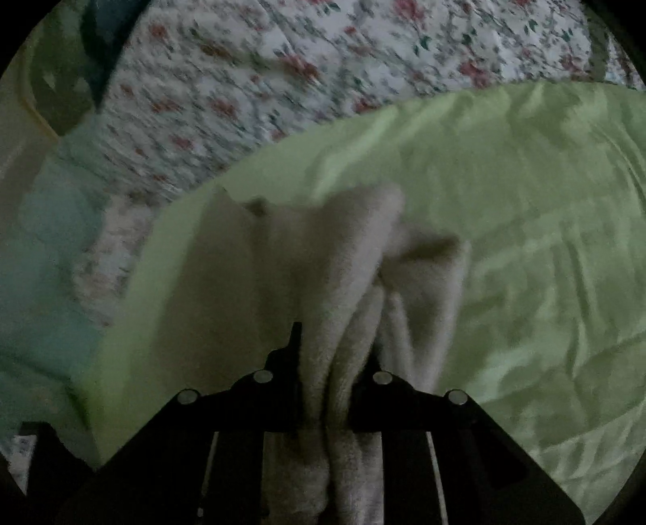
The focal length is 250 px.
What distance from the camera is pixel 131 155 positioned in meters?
0.38

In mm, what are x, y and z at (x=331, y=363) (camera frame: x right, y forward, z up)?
(4, 87, -37)

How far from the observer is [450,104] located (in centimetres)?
19.1

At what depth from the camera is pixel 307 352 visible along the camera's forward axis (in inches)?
3.53

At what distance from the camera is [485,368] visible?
0.10 metres

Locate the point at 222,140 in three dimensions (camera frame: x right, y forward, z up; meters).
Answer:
(-0.163, 0.350, 0.206)

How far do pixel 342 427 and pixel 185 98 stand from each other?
43.0 centimetres

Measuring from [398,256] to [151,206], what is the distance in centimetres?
68.7

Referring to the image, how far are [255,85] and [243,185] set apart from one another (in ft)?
0.48

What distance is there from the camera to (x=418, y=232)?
152 millimetres

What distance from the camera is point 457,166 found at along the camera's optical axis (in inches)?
6.28

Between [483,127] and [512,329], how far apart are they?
0.568ft

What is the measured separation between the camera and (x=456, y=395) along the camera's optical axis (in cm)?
6.4

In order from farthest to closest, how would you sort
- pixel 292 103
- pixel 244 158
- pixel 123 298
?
pixel 123 298 → pixel 244 158 → pixel 292 103

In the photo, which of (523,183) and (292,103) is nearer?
(523,183)

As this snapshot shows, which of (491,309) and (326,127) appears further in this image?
(326,127)

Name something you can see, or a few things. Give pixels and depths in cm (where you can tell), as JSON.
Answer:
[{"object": "floral quilt", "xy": [283, 61], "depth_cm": 21.2}, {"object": "green sheet", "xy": [525, 202], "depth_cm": 11.4}, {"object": "garment", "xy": [323, 250]}]

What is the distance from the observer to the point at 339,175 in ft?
0.77
